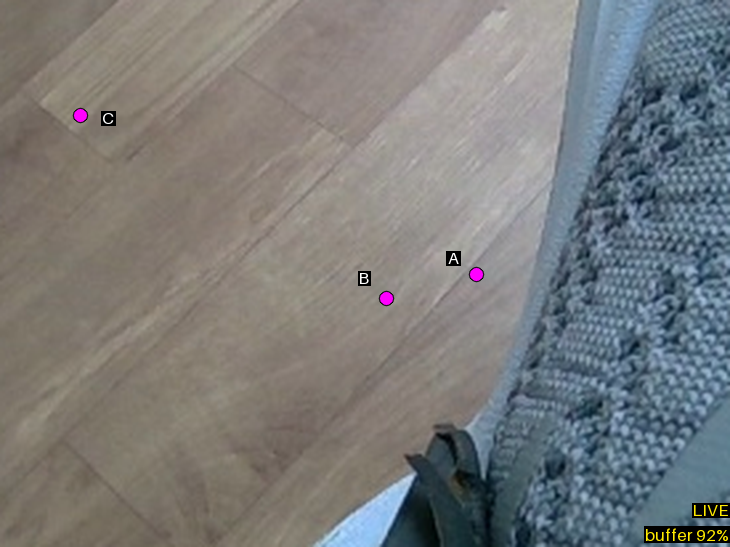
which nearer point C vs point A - Point A
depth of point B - 0.629m
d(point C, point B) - 0.259m
